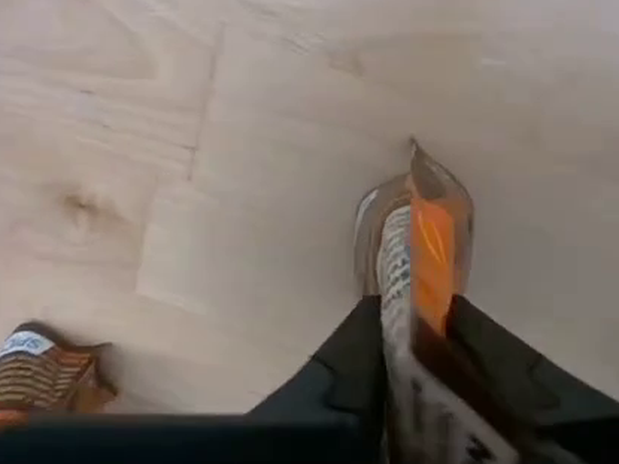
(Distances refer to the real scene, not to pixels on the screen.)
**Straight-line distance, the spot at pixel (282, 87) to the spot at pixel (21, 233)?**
4.0 inches

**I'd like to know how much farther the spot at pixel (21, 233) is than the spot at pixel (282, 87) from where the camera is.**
1.5 inches

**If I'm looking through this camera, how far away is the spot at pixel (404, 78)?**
4.8 inches

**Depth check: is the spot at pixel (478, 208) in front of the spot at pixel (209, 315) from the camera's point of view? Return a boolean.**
true

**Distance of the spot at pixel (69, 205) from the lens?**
6.3 inches

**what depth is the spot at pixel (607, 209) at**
5.0 inches

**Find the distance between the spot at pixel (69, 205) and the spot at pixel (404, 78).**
4.4 inches

